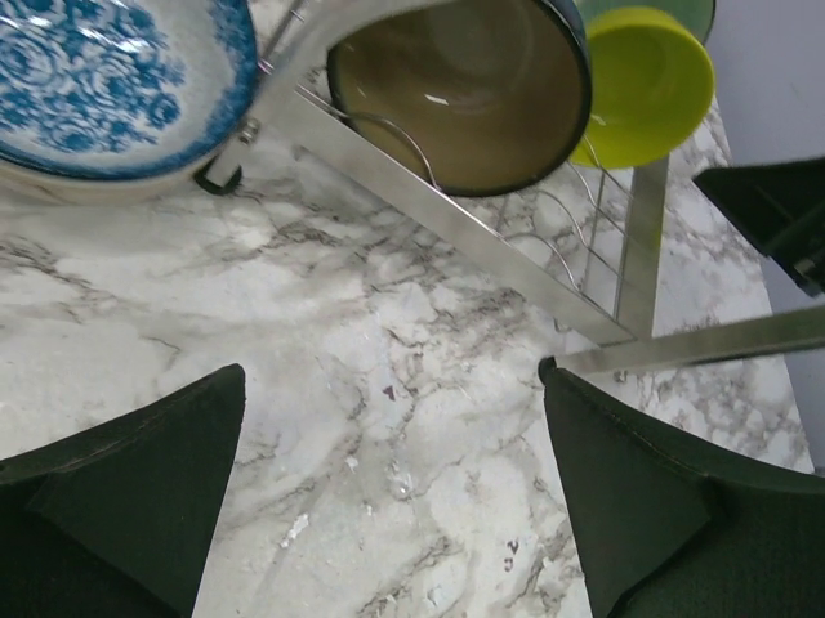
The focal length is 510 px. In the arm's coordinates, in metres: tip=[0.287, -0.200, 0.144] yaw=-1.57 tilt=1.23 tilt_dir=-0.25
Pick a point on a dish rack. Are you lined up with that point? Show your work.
Dish rack: pixel (620, 346)
Going straight down, the gripper lands at: (253, 412)
Error right in the image ≈ 0.216 m
Error up in the image ≈ 0.048 m
Image right, in the arm's axes = (cos(yaw), sin(yaw)) = (cos(-1.57), sin(-1.57)) = (0.001, -1.000)
Image up, in the arm's axes = (-sin(yaw), cos(yaw)) = (1.000, 0.001)
Move = error right * image right + error up * image up = 0.216 * (0.001, -1.000) + 0.048 * (1.000, 0.001) = (0.048, -0.216) m
Target = tip + move = (0.287, -0.200) + (0.048, -0.216) = (0.335, -0.416) m
Distance to move = sqrt(0.048^2 + (-0.216)^2) = 0.221 m
Lined up (within 0.02 m)? 0.221 >= 0.02, so no
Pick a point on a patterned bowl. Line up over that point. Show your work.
Patterned bowl: pixel (121, 89)
Going straight down, the gripper lands at: (253, 412)
Error right in the image ≈ -0.080 m
Error up in the image ≈ 0.126 m
Image right, in the arm's axes = (cos(yaw), sin(yaw)) = (cos(-1.57), sin(-1.57)) = (0.001, -1.000)
Image up, in the arm's axes = (-sin(yaw), cos(yaw)) = (1.000, 0.001)
Move = error right * image right + error up * image up = -0.080 * (0.001, -1.000) + 0.126 * (1.000, 0.001) = (0.126, 0.080) m
Target = tip + move = (0.287, -0.200) + (0.126, 0.080) = (0.413, -0.120) m
Distance to move = sqrt(0.126^2 + 0.080^2) = 0.149 m
Lined up to begin with (within 0.02 m)? 0.149 >= 0.02, so no
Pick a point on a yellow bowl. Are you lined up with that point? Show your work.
Yellow bowl: pixel (651, 65)
Going straight down, the gripper lands at: (253, 412)
Error right in the image ≈ 0.205 m
Error up in the image ≈ 0.228 m
Image right, in the arm's axes = (cos(yaw), sin(yaw)) = (cos(-1.57), sin(-1.57)) = (0.001, -1.000)
Image up, in the arm's axes = (-sin(yaw), cos(yaw)) = (1.000, 0.001)
Move = error right * image right + error up * image up = 0.205 * (0.001, -1.000) + 0.228 * (1.000, 0.001) = (0.228, -0.205) m
Target = tip + move = (0.287, -0.200) + (0.228, -0.205) = (0.515, -0.405) m
Distance to move = sqrt(0.228^2 + (-0.205)^2) = 0.307 m
Lined up (within 0.02 m)? 0.307 >= 0.02, so no
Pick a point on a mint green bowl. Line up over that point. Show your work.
Mint green bowl: pixel (700, 22)
Going straight down, the gripper lands at: (253, 412)
Error right in the image ≈ 0.257 m
Error up in the image ≈ 0.283 m
Image right, in the arm's axes = (cos(yaw), sin(yaw)) = (cos(-1.57), sin(-1.57)) = (0.001, -1.000)
Image up, in the arm's axes = (-sin(yaw), cos(yaw)) = (1.000, 0.001)
Move = error right * image right + error up * image up = 0.257 * (0.001, -1.000) + 0.283 * (1.000, 0.001) = (0.283, -0.257) m
Target = tip + move = (0.287, -0.200) + (0.283, -0.257) = (0.570, -0.457) m
Distance to move = sqrt(0.283^2 + (-0.257)^2) = 0.382 m
Lined up to begin with (within 0.02 m)? 0.382 >= 0.02, so no
